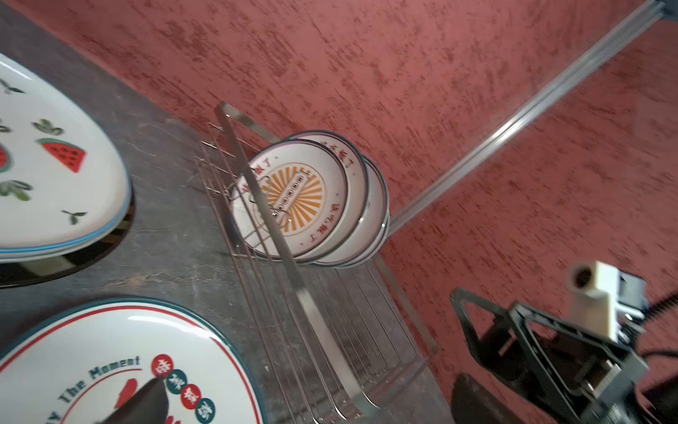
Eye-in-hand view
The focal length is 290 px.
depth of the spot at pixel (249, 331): 32.3 centimetres
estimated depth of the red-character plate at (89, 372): 17.1 centimetres
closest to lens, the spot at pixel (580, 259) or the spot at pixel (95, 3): the spot at pixel (95, 3)
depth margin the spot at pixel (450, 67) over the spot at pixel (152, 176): 35.0 centimetres
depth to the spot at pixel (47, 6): 37.3 centimetres
